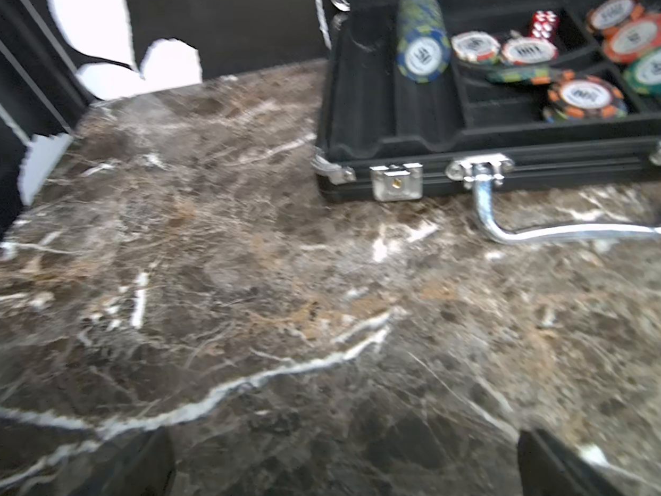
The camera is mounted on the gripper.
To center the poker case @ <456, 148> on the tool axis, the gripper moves 6 cm to the right and 4 cm up.
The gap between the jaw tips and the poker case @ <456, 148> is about 16 cm.
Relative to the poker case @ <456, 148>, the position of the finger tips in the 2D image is lower.
